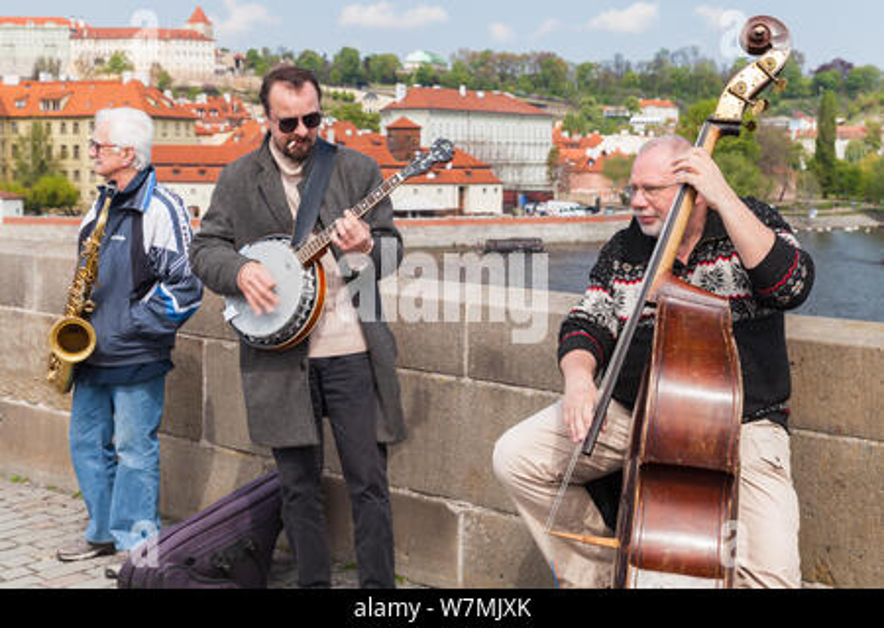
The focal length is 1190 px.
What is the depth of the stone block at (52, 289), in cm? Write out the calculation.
Edge pixels: (56, 256), (56, 315)
Actual span: about 27.9 cm
Span in the image = 315 - 256 = 59 px
Depth = focal length * actual span / span in the image = 1190 * 27.9 / 59 = 562.7 cm
